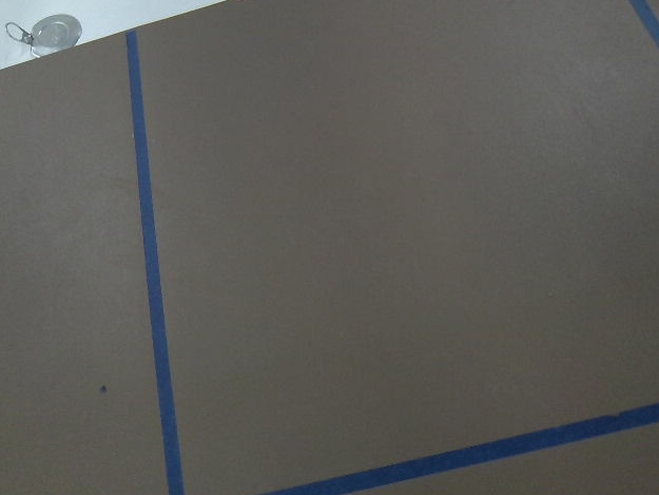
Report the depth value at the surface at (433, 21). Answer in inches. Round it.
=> Approx. 15 in
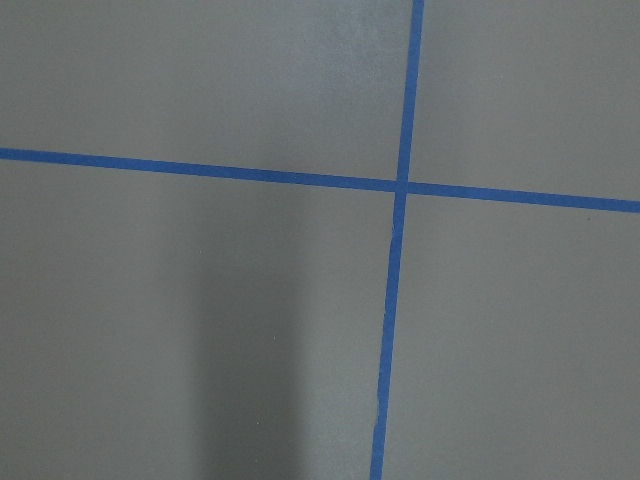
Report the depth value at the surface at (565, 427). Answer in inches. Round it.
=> Approx. 16 in
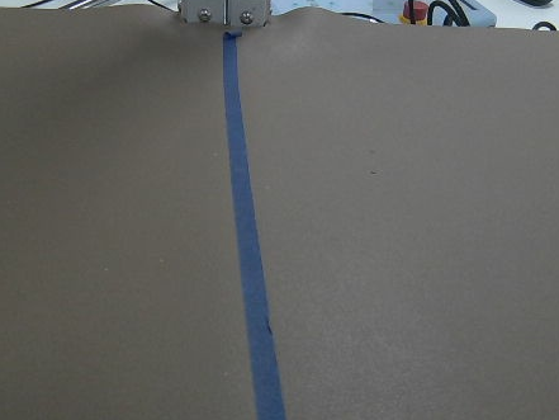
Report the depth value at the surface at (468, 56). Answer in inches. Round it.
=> Approx. 18 in
